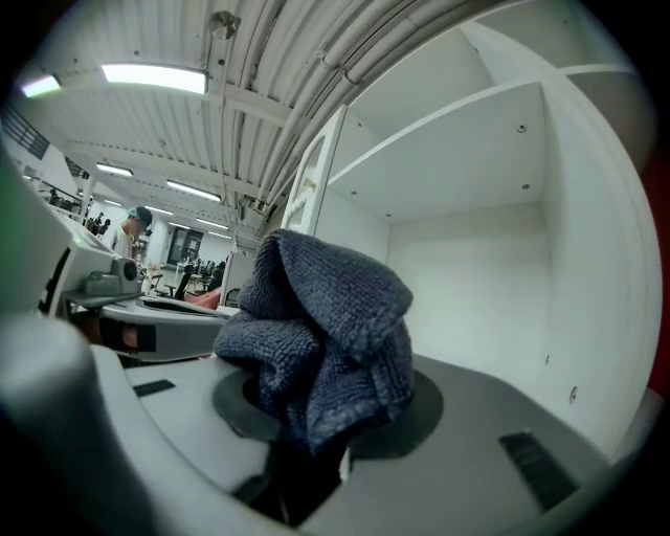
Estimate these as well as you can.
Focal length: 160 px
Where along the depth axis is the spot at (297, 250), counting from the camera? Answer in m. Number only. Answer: 0.06
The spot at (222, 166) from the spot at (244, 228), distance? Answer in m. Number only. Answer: 1.48
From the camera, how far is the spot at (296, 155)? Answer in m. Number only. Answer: 1.33
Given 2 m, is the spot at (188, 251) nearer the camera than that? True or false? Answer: false
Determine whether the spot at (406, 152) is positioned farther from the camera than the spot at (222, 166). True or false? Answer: false
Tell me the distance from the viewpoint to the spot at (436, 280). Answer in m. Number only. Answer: 0.32
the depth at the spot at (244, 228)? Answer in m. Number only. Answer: 3.31
